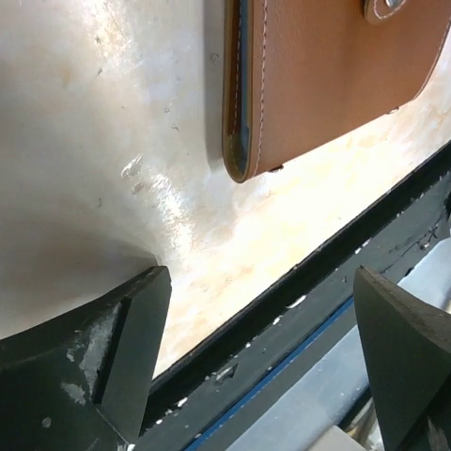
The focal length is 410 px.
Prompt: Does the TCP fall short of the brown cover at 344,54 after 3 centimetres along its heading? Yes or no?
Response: Yes

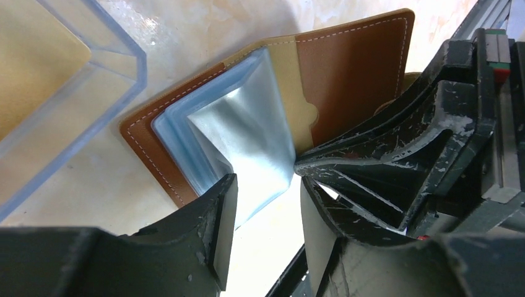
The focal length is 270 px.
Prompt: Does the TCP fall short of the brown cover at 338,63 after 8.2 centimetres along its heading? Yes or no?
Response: No

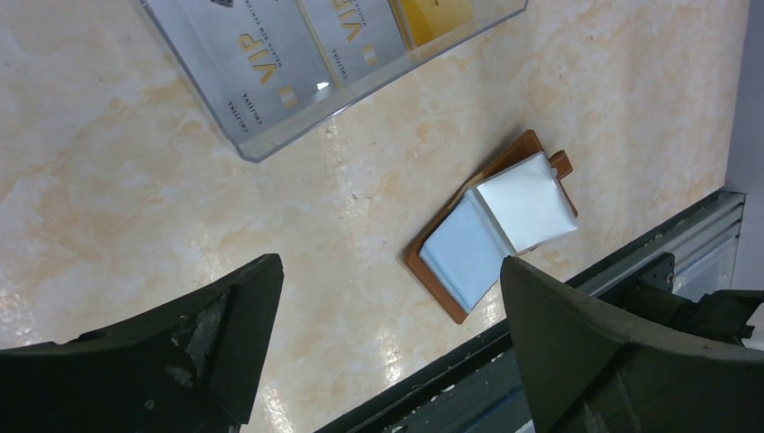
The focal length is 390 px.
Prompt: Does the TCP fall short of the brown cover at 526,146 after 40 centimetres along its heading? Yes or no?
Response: No

